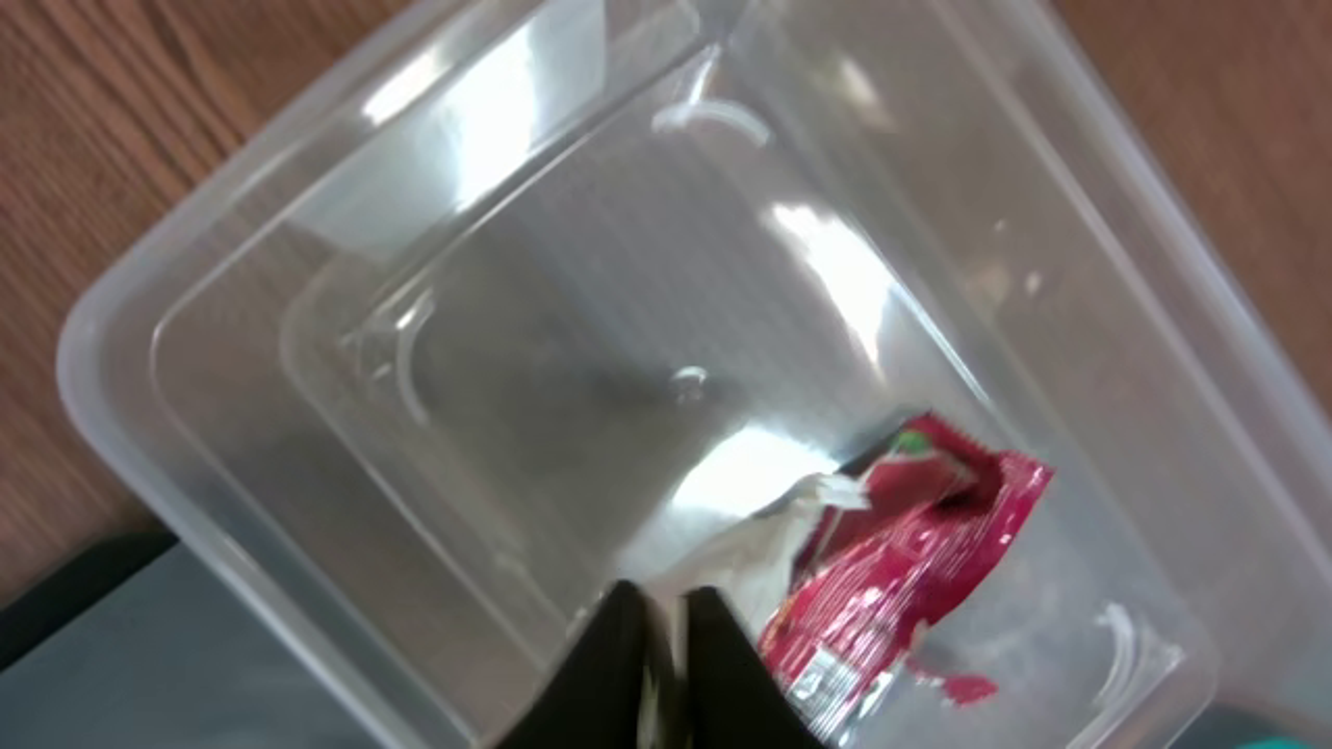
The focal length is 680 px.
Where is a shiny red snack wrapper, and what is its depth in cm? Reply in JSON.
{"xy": [900, 558], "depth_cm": 21.0}
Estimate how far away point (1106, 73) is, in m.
0.245
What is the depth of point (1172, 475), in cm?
25.9
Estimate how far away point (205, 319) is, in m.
0.209
